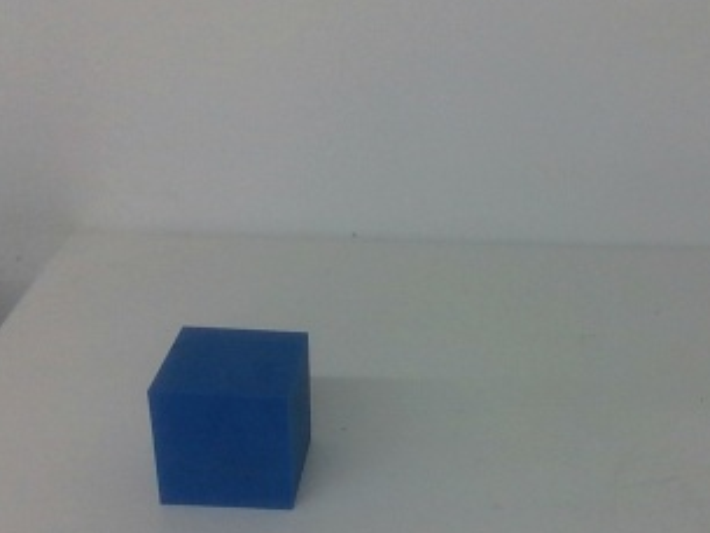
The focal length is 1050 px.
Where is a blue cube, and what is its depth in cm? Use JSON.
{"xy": [230, 389], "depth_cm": 38.5}
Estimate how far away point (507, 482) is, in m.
0.435
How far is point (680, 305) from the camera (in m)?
0.582
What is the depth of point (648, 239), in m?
0.650
